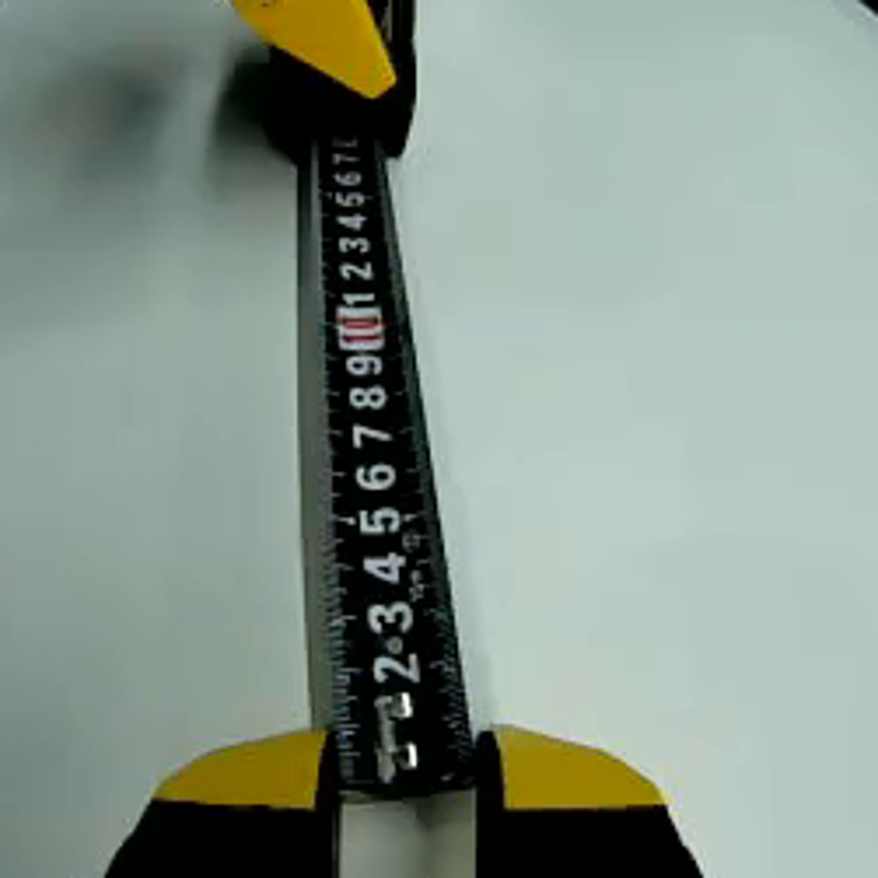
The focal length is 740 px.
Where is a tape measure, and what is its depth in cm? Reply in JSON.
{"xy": [397, 715], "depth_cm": 11.2}
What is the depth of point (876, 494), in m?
0.164
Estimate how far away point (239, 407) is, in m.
0.174
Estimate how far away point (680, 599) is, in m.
0.147
